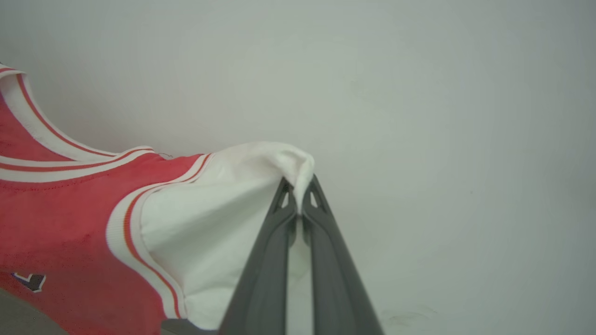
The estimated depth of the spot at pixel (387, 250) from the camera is 353 mm.
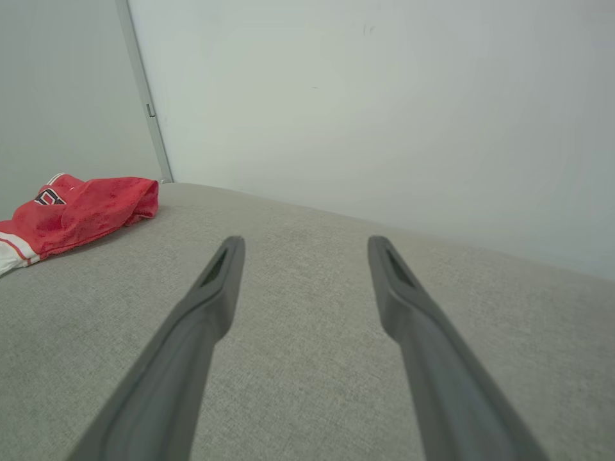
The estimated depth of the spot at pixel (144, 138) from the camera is 900 mm.
